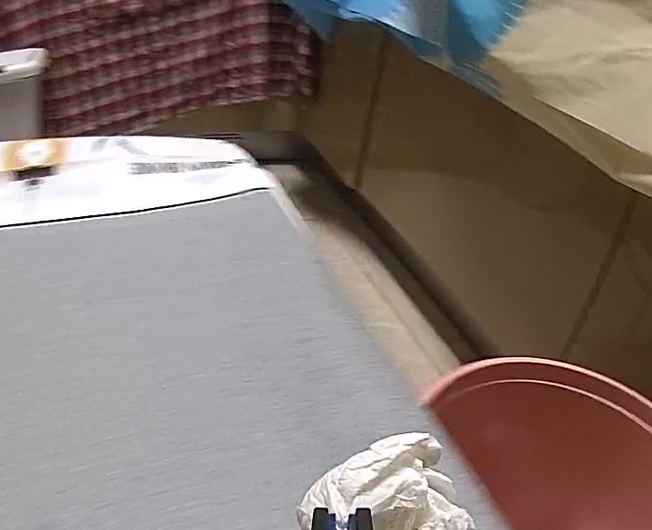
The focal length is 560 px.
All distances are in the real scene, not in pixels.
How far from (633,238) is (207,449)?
1.484 ft

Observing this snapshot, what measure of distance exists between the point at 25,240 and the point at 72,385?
17.0 centimetres

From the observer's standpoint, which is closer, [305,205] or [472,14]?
[472,14]

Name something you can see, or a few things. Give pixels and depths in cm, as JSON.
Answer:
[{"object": "basin", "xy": [615, 484], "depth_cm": 37.5}, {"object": "grey ironing board", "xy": [0, 430], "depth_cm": 21.9}, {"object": "crumpled white tissue", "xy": [400, 502], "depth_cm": 12.0}]

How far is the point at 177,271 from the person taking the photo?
347 millimetres

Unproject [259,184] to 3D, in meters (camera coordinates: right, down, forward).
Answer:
(-0.056, -0.070, 0.470)

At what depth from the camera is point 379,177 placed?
1006mm

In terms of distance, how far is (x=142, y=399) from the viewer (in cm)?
24.9

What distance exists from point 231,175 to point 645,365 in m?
0.428

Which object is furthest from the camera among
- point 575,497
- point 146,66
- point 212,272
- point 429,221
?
point 146,66

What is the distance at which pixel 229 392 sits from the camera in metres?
0.259

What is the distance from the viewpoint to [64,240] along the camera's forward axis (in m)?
0.372

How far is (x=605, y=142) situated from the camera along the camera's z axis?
444 millimetres

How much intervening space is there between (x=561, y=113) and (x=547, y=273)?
0.202 metres

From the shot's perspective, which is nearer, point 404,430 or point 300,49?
point 404,430

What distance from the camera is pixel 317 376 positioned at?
0.890ft

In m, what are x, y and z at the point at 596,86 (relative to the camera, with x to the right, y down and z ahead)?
(0.242, -0.176, 0.453)

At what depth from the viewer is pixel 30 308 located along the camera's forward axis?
0.300 m
